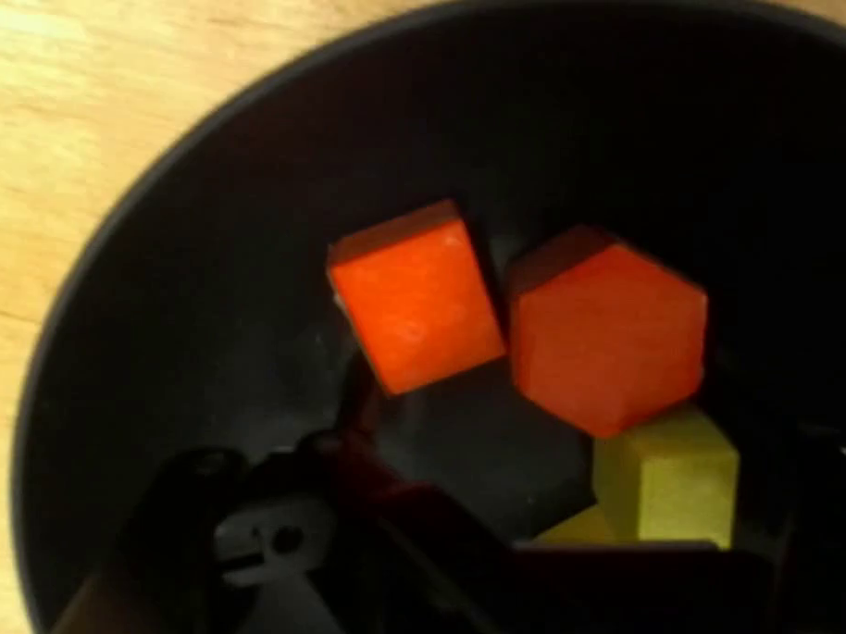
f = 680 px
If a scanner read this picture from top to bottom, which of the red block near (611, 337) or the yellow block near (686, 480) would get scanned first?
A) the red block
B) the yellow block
A
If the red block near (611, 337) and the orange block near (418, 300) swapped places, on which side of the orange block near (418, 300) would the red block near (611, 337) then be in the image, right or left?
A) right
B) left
B
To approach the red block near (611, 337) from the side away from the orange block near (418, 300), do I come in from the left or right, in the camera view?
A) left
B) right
B
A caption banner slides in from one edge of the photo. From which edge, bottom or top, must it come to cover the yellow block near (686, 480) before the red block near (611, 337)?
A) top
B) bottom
B
